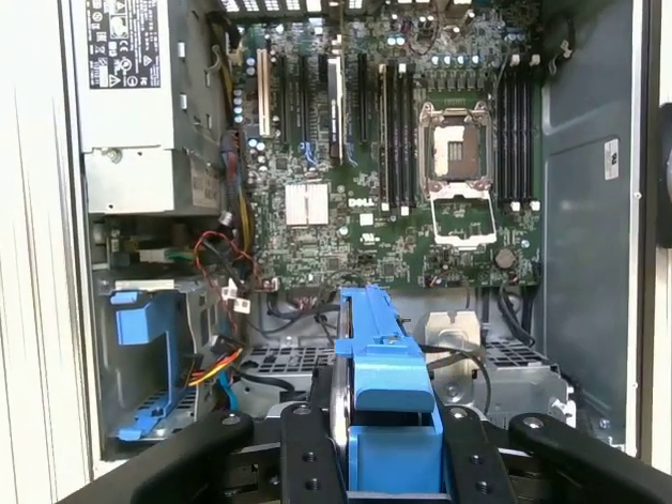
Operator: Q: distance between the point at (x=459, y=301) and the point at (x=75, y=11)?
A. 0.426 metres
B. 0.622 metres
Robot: A
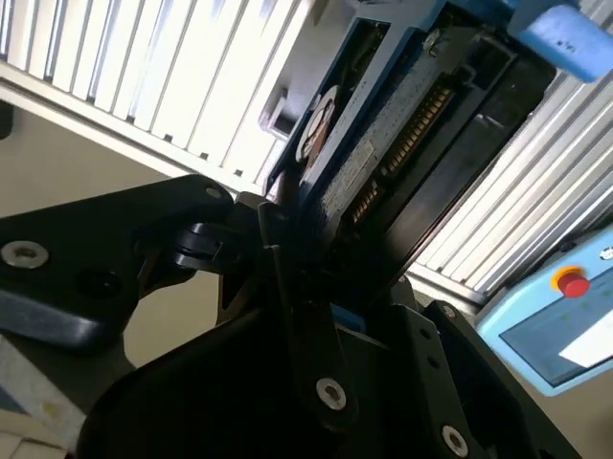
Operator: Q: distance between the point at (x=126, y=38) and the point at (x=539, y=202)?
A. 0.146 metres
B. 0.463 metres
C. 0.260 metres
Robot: B
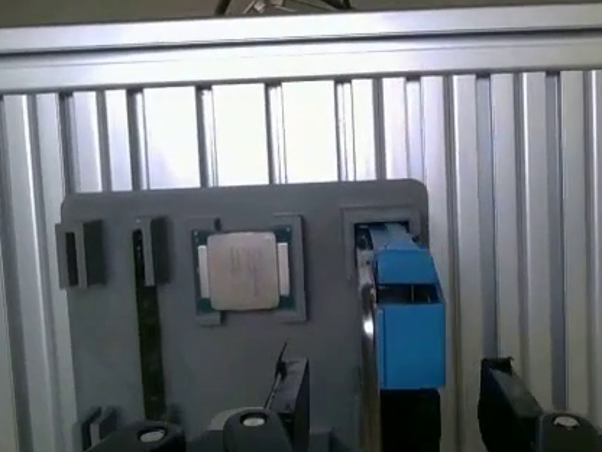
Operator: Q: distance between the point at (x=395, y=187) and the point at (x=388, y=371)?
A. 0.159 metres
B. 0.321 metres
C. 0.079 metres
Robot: A
